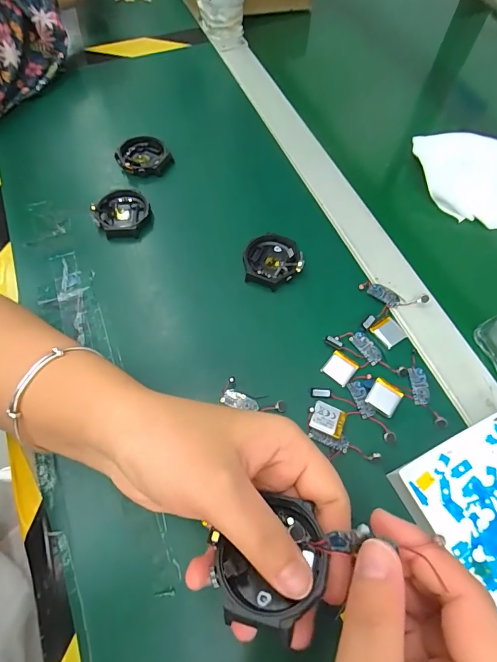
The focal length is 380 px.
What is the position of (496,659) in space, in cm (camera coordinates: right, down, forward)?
(7.7, 10.3, 11.7)

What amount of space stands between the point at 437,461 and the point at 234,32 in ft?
1.799

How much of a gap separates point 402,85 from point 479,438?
1192 mm

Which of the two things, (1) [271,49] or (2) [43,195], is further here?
(1) [271,49]

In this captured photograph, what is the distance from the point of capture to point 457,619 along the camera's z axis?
0.128 metres

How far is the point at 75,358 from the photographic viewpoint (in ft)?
0.684

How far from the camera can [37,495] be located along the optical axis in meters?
0.242

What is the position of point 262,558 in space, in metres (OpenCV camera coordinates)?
(0.006, 0.090, 0.148)

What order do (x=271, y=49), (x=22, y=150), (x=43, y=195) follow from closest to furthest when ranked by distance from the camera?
(x=43, y=195) → (x=22, y=150) → (x=271, y=49)

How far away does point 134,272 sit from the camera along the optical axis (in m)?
0.329

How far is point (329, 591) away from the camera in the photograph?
0.155 metres

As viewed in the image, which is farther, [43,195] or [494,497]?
[43,195]

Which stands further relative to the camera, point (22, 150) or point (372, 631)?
point (22, 150)

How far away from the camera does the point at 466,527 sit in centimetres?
24.0

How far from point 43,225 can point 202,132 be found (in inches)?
9.79

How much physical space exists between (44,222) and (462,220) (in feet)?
1.312

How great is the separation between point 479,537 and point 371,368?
125mm

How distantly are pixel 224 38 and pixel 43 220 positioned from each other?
0.351 m

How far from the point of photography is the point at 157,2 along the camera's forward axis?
53.6cm

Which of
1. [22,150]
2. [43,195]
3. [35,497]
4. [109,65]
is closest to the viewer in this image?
[35,497]

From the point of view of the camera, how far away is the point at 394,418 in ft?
0.893

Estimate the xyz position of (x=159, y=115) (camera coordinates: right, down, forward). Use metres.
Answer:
(-0.116, -0.280, 0.489)

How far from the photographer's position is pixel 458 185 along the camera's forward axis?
1.191ft
